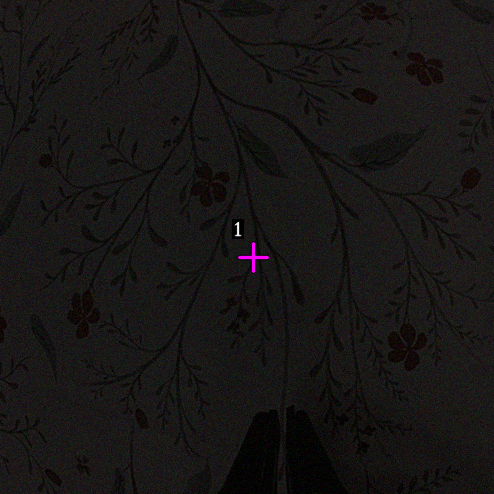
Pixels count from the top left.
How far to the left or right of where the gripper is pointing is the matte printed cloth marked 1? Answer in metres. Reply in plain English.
I'd say 0.008 m to the left.
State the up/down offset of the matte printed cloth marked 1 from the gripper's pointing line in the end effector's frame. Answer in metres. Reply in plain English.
It's 0.033 m up.
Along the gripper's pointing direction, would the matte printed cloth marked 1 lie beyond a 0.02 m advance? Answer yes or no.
Yes.
